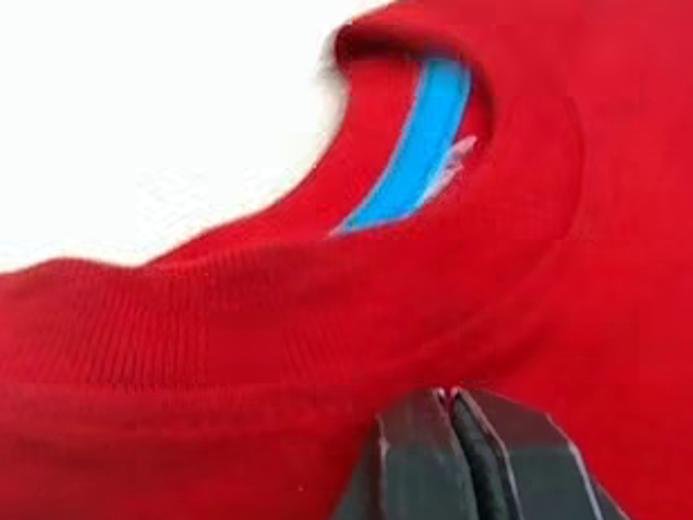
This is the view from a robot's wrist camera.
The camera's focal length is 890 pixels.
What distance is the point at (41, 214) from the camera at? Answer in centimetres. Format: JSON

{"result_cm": 16.0}

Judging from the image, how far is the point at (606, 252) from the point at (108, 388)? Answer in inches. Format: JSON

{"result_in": 2.9}

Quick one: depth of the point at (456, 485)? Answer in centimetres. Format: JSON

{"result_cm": 6.8}

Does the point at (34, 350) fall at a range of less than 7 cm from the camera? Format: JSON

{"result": false}

